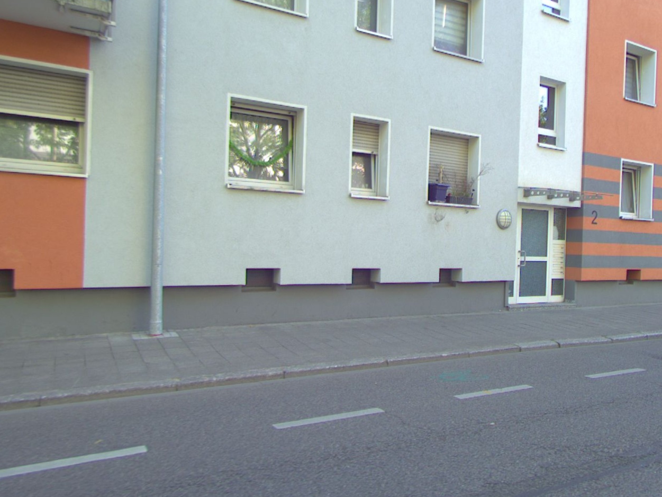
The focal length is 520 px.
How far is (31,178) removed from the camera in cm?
678

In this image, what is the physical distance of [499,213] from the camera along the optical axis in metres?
10.4

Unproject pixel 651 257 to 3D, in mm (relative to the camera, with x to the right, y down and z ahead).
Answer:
(8206, 233, 12949)

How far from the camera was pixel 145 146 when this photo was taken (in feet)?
24.2

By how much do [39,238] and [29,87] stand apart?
1935mm

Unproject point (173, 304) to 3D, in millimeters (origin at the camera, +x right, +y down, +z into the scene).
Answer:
(-2313, 795, 7815)

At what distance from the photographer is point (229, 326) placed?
7.89 meters

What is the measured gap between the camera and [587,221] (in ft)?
38.5

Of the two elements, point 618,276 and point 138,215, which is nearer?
point 138,215

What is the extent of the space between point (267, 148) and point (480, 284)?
16.5ft

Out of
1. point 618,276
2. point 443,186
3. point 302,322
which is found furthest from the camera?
point 618,276

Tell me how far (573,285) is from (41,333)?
10.6 metres

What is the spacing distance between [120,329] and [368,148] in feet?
16.3

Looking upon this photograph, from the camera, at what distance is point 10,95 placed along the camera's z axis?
22.6 feet

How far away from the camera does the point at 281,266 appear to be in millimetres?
8362

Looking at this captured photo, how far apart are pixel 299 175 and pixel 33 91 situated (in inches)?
150

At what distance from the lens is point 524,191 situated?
10826 millimetres

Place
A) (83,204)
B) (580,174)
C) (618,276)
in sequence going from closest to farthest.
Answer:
1. (83,204)
2. (580,174)
3. (618,276)

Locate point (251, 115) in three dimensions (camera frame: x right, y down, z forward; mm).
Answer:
(-1330, -2157, 8820)

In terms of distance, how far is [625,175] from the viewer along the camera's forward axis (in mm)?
13216

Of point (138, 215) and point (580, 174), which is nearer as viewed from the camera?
point (138, 215)

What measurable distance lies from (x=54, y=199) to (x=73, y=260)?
790mm

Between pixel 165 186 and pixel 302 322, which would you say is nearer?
pixel 165 186
